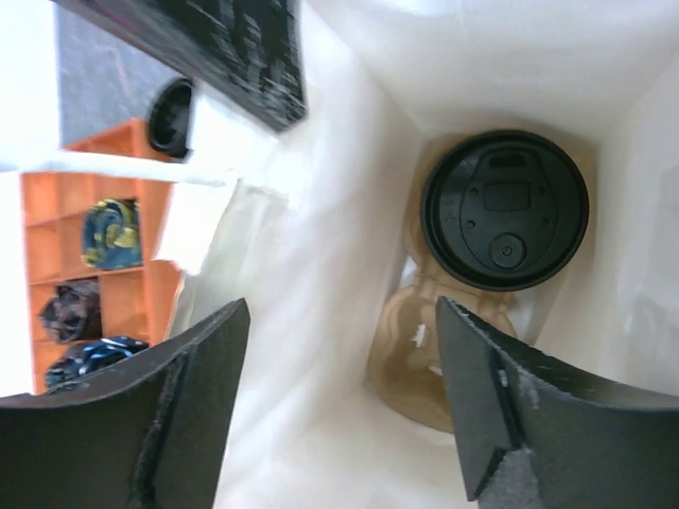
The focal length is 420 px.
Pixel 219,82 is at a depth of 4.4 inches.
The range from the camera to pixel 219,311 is 5.0 inches.
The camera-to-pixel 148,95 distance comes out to 21.1 inches.
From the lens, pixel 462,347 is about 4.5 inches away.
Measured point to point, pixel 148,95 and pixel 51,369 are 14.2 inches apart.
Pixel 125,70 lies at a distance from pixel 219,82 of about 22.1 inches.
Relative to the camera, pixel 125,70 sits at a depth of 22.0 inches.
